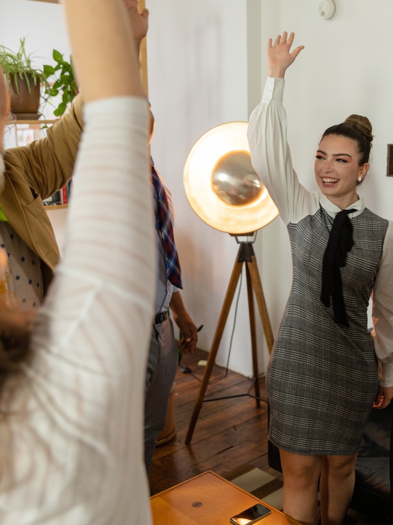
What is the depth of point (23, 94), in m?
2.79
